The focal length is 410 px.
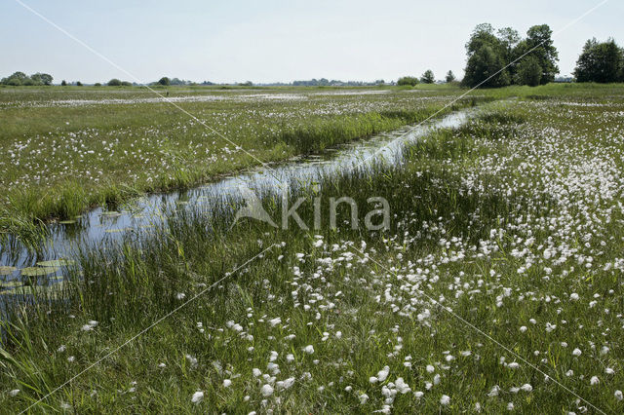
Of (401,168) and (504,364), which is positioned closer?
(504,364)

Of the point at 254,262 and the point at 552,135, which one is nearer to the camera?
the point at 254,262

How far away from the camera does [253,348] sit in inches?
156

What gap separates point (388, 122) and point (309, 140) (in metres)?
7.57

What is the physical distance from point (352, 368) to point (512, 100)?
4271cm

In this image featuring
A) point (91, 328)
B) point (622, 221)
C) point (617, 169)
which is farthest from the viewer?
point (617, 169)

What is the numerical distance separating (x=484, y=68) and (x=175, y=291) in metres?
70.3

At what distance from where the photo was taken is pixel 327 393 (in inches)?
138

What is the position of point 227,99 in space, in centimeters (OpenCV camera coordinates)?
(-980, -1251, 4778)

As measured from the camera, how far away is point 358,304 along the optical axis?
5.04 metres

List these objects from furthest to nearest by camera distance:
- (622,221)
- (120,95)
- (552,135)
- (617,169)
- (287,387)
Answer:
(120,95) → (552,135) → (617,169) → (622,221) → (287,387)

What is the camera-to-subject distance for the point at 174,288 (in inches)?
215

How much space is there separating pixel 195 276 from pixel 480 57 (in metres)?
70.0

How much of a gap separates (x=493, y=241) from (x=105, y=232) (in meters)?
7.15

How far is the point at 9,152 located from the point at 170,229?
415 inches

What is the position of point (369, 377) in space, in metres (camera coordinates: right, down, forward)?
(0.49, 1.46, 3.54)

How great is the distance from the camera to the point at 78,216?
8953mm

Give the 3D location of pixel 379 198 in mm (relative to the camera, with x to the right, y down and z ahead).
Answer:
(1477, -202, 8969)

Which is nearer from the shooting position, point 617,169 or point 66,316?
point 66,316

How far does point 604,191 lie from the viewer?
27.7ft

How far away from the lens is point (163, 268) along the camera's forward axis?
6.20 metres

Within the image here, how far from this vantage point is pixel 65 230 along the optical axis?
8.29 m

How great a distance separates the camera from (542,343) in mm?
4023
